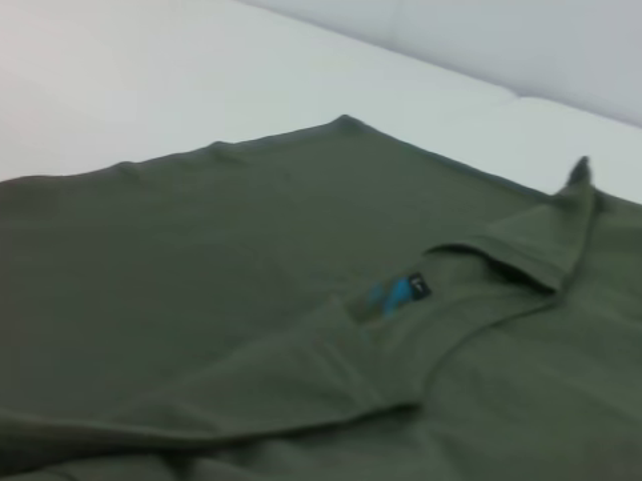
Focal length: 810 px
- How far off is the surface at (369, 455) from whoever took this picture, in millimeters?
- Around 326 millimeters.
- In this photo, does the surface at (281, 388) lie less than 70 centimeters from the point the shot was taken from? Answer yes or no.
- Yes
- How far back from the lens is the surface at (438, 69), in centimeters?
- It's about 100.0 centimeters away.
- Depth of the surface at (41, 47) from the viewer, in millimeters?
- 813 millimeters.
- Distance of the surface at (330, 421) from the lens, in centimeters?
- 33.8 centimeters.
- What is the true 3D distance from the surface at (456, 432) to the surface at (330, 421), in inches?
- roughly 2.1 inches
